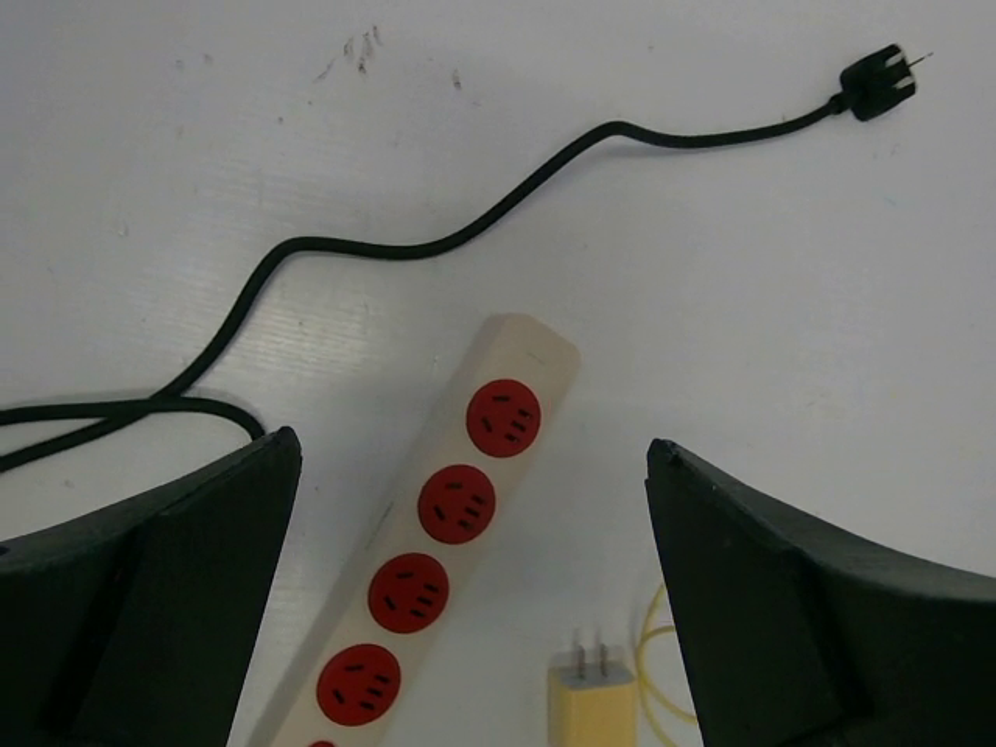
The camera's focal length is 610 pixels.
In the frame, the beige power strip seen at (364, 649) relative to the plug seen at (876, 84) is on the left.
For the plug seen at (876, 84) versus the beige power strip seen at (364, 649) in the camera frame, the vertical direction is up.
